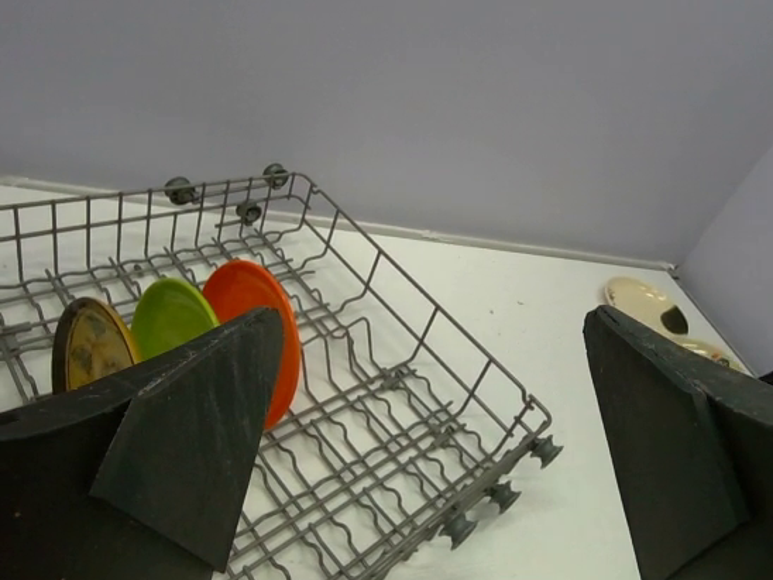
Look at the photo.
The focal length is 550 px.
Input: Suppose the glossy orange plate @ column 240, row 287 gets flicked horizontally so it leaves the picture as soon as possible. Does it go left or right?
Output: left
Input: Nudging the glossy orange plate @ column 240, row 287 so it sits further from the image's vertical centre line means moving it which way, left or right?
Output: left
